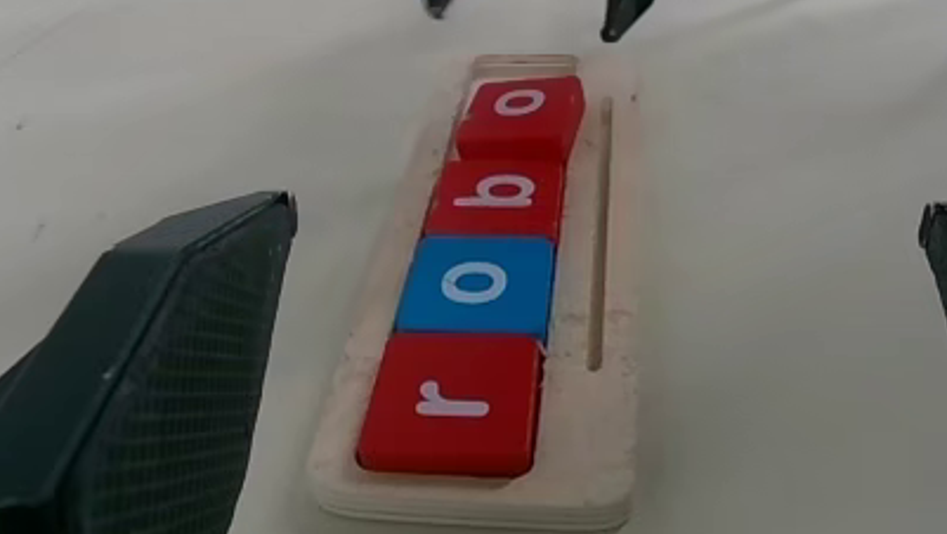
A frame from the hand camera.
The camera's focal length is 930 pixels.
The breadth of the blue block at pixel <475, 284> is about 3.3 centimetres.
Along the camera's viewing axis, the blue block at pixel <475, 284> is 21.0 centimetres out.
